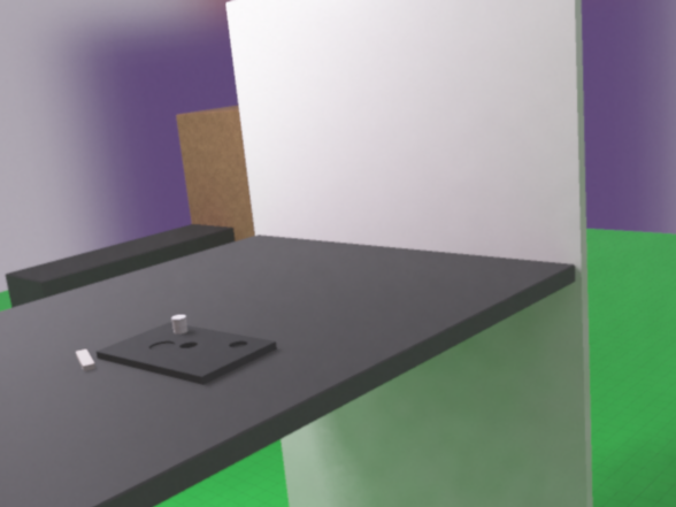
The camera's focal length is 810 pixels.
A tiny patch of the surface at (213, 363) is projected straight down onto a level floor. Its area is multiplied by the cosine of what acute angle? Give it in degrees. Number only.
1
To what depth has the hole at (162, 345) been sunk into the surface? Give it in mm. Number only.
3
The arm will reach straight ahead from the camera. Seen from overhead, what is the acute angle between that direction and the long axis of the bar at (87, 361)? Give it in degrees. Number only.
25
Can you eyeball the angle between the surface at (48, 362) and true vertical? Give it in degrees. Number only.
90
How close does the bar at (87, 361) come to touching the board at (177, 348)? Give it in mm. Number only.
9
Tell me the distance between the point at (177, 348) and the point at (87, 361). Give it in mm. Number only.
121
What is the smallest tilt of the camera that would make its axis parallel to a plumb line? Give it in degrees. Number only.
77
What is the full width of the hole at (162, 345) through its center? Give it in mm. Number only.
36
